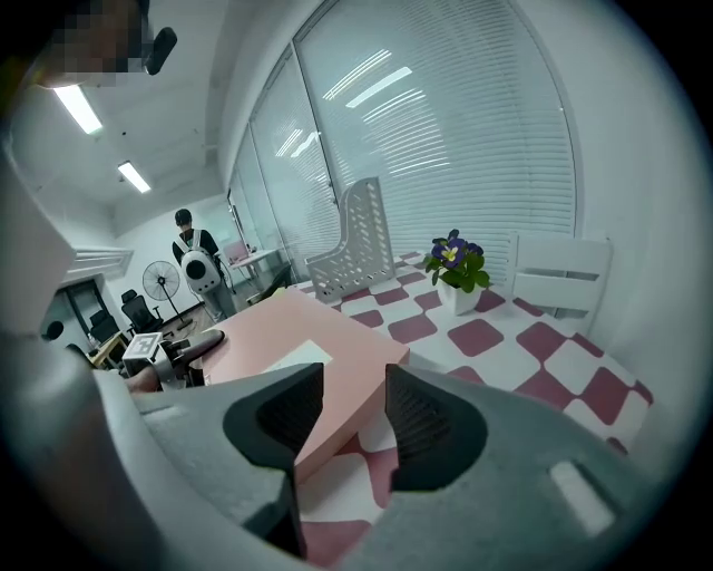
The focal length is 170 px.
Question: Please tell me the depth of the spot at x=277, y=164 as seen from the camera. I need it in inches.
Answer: I'd estimate 48.6 in.

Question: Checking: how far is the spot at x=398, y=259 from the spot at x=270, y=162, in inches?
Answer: Looks like 62.9 in.

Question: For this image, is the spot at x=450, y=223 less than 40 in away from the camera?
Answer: yes

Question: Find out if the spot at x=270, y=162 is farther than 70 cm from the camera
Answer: yes

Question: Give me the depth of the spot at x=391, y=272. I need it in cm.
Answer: About 52.3 cm.

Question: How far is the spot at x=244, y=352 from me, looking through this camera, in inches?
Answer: About 8.7 in.

